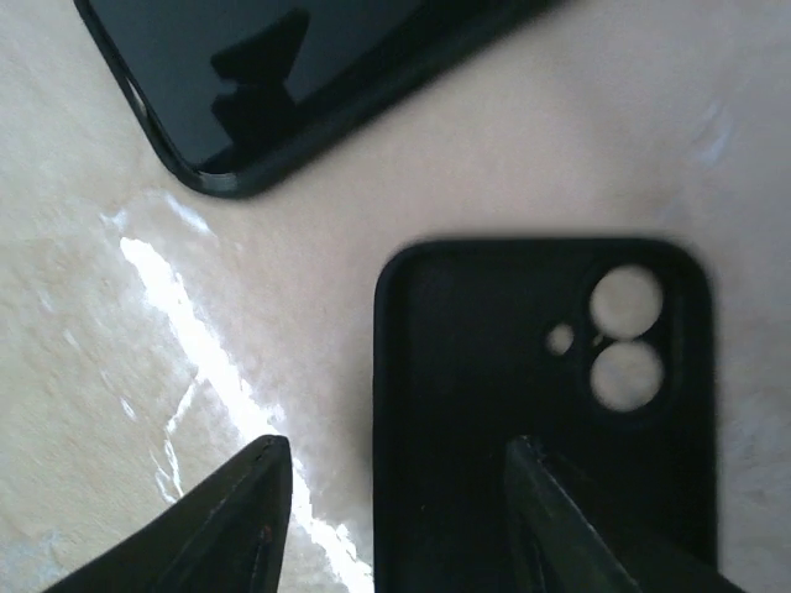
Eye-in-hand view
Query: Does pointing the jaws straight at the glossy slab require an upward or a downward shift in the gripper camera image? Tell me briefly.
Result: Up.
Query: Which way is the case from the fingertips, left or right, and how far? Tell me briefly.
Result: Something like 17 millimetres to the right.
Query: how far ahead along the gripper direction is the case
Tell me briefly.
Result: About 27 millimetres, forward only.
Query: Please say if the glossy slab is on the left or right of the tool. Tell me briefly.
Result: Confirmed: left.
